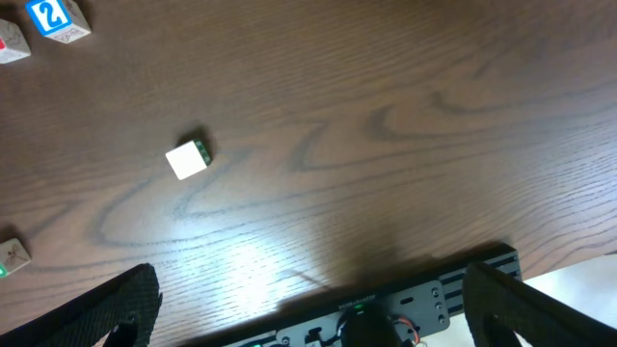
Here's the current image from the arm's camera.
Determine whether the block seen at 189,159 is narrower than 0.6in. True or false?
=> false
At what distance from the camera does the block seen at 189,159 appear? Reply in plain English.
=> The camera depth at the block seen at 189,159 is 12.1in.
